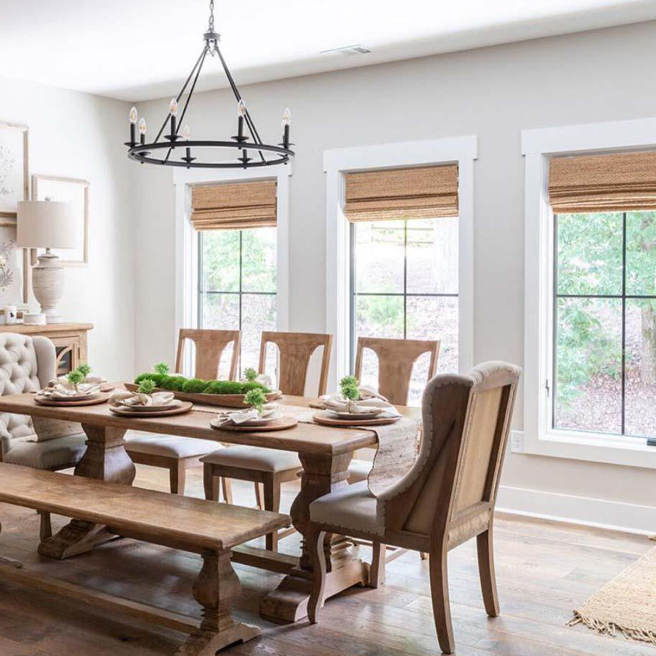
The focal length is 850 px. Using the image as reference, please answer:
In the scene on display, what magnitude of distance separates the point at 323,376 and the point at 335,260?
979mm

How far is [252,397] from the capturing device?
10.5ft

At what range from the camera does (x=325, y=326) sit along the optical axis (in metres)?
5.29

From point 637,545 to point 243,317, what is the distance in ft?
9.43

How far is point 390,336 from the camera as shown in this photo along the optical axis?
5.15 m

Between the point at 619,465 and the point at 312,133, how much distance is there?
8.69ft

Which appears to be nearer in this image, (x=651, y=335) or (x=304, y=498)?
(x=304, y=498)

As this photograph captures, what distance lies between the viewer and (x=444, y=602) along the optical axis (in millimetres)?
2795

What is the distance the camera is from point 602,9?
4.03 meters

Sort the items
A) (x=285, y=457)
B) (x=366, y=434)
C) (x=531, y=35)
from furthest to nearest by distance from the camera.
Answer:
(x=531, y=35) → (x=285, y=457) → (x=366, y=434)

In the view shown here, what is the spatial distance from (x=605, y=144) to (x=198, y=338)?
242 centimetres

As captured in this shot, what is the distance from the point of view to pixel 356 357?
15.1 ft

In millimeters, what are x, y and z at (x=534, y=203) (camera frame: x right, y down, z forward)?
(1091, -660, 4529)

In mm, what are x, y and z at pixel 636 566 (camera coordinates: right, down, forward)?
(1361, 1055, 3764)

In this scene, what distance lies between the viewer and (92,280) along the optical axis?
5859 millimetres

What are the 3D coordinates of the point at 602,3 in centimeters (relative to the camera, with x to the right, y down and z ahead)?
(126, -149, 394)

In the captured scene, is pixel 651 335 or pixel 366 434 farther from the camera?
pixel 651 335

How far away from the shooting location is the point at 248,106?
5.63m

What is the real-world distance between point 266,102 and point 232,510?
324 cm

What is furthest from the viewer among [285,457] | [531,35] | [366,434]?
[531,35]

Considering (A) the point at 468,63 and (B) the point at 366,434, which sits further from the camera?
(A) the point at 468,63

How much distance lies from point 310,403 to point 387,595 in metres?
0.89

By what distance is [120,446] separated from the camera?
3.95 m
